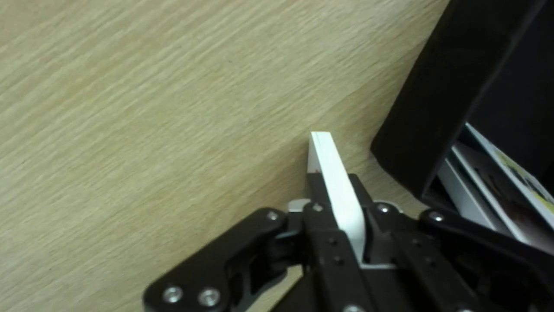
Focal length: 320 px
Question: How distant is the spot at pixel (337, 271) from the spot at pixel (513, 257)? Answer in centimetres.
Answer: 5.8

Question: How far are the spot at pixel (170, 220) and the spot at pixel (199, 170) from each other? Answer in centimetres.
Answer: 4.6

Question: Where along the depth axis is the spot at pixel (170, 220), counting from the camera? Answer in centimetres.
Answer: 22.9

